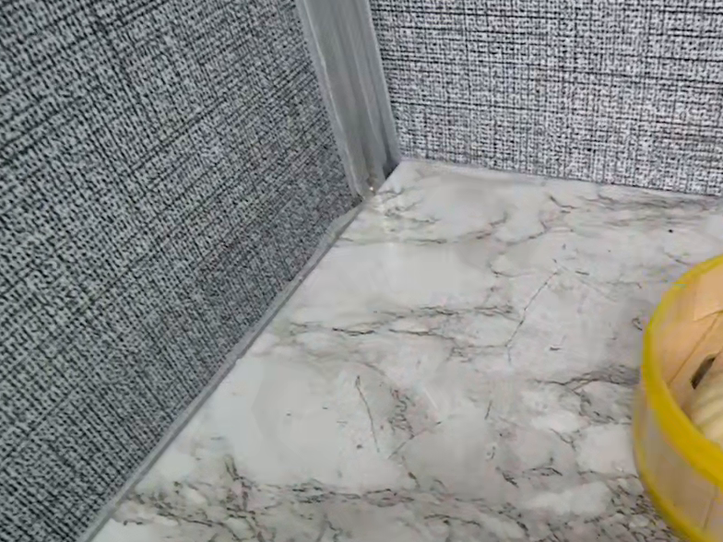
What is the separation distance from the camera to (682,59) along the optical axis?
468 millimetres

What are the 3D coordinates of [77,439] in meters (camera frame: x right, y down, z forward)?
(-0.168, 0.100, 0.415)

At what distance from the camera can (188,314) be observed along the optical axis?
47.3 cm

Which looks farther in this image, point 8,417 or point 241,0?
point 241,0

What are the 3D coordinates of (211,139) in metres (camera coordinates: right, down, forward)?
(-0.096, -0.080, 0.486)

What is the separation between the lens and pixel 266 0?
52.6 centimetres

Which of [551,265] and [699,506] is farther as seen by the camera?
[551,265]

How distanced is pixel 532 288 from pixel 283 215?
0.222 metres

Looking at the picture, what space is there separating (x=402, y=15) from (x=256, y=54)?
13.6 centimetres

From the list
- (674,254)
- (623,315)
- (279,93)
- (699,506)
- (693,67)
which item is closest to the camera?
(699,506)

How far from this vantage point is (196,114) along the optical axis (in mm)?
475

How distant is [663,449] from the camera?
0.250 meters

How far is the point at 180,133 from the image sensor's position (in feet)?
1.525

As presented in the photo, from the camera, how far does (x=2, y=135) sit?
380 millimetres

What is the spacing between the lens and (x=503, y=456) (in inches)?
12.43

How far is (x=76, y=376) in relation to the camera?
0.414m

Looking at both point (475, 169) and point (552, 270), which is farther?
point (475, 169)

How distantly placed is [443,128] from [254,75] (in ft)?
0.578

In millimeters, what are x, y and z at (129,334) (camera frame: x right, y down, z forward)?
(-142, 42, 439)

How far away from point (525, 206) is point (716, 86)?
6.79 inches

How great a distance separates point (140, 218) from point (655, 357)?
328 millimetres

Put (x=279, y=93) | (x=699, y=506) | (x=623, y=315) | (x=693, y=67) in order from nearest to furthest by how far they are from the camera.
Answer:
(x=699, y=506)
(x=623, y=315)
(x=693, y=67)
(x=279, y=93)

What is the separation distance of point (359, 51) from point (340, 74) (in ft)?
0.090
